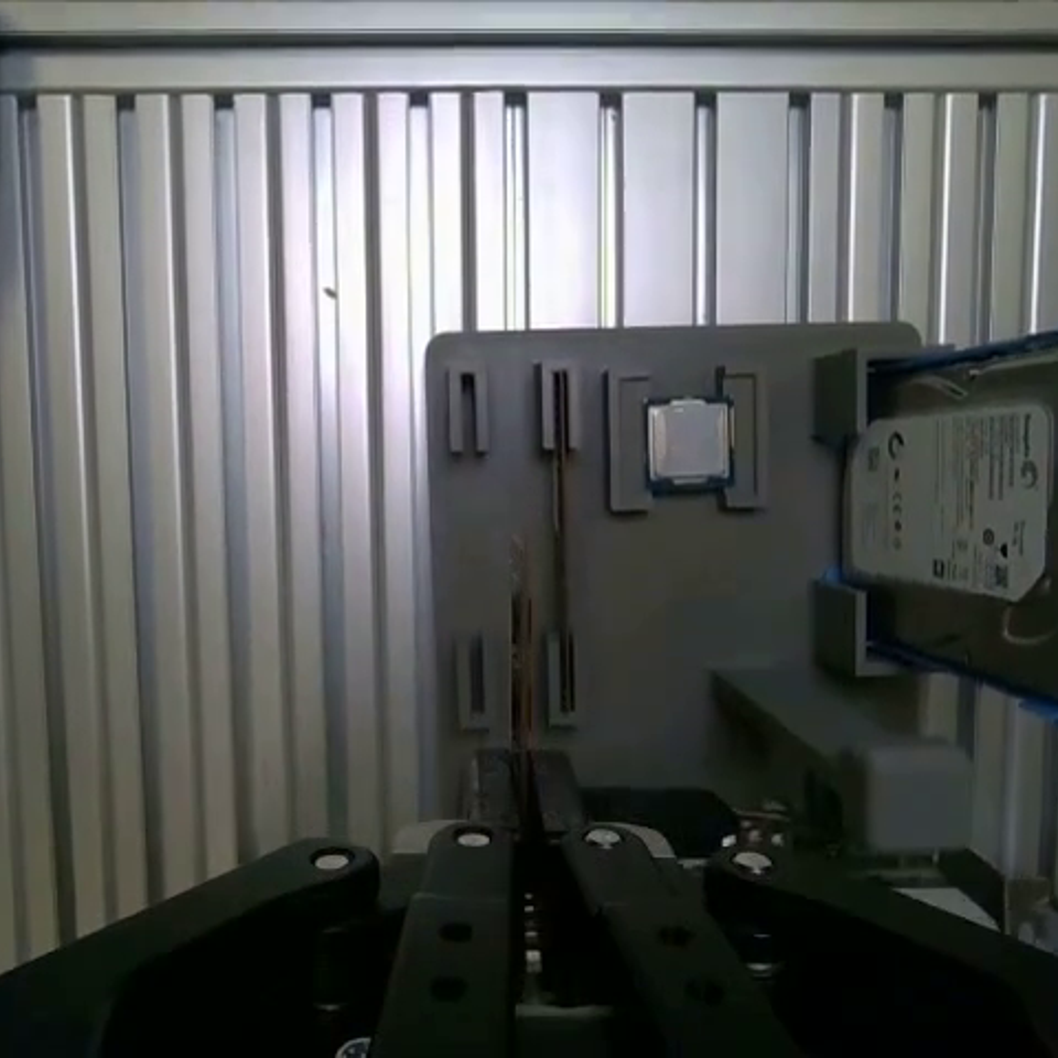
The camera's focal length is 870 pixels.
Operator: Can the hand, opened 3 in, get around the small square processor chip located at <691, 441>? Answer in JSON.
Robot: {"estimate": true}
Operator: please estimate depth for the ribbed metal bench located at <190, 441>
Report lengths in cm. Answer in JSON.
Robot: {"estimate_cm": 36.0}
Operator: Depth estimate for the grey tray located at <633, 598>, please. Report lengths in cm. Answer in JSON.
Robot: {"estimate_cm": 35.8}
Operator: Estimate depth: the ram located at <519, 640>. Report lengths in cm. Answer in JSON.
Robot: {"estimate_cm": 35.7}
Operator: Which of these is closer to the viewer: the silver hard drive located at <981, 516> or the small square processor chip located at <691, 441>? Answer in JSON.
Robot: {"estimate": "silver hard drive"}
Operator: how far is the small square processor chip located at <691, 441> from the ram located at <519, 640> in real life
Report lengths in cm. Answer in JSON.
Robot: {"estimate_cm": 10.5}
